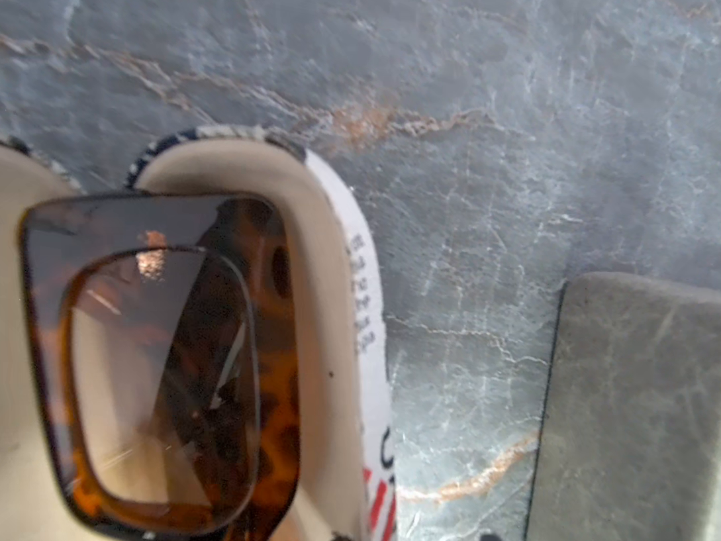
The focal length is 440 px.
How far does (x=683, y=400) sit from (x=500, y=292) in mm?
57

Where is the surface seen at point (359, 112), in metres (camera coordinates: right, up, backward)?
(0.001, 0.037, -0.117)

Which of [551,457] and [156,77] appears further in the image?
[551,457]

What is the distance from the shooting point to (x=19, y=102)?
0.099 metres

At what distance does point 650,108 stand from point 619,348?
0.078 meters

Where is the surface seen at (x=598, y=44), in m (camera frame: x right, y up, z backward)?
(0.071, 0.063, -0.132)

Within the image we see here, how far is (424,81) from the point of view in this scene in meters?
0.120

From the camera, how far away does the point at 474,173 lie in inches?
5.02

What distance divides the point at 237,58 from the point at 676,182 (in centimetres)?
14.3

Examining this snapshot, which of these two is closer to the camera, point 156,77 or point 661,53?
point 156,77

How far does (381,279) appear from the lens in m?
0.125

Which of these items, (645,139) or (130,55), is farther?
(645,139)

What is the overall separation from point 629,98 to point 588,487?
0.369ft

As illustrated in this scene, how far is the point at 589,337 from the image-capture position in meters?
0.125

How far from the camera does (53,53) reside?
100mm

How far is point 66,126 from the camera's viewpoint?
0.334 ft

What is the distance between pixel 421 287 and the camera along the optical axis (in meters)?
0.128

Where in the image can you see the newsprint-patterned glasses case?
(374, 343)
